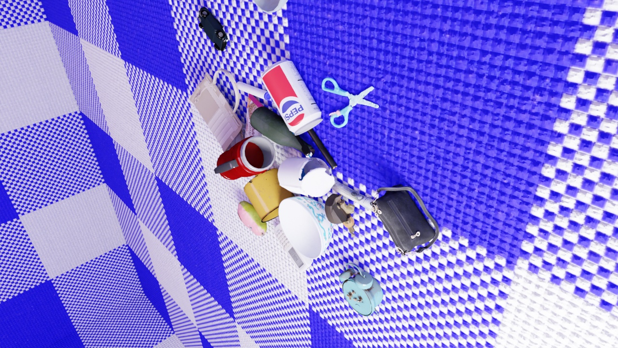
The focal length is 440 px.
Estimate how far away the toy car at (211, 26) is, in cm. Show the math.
Edges: (199, 10), (225, 46)
Actual size ≈ 10.2 cm
Size in the image = √((225 - 199)² + (46 - 10)²) = 44 px
Distance from the camera = focal length · actual size / size in the image = 440 · 10.2 / 44 = 102.0 cm
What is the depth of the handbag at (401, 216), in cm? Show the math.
Edges: (381, 187), (420, 252)
Actual size ≈ 12.7 cm
Size in the image = √((420 - 381)² + (252 - 187)²) = 76 px
Distance from the camera = focal length · actual size / size in the image = 440 · 12.7 / 76 = 73.5 cm
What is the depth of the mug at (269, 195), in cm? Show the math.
Edges: (253, 177), (277, 216)
Actual size ≈ 10.8 cm
Size in the image = √((277 - 253)² + (216 - 177)²) = 46 px
Distance from the camera = focal length · actual size / size in the image = 440 · 10.8 / 46 = 103.3 cm
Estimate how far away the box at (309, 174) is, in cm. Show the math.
Edges: (277, 178), (334, 178)
Actual size ≈ 11.6 cm
Size in the image = 334 - 277 = 57 px
Distance from the camera = focal length · actual size / size in the image = 440 · 11.6 / 57 = 89.5 cm
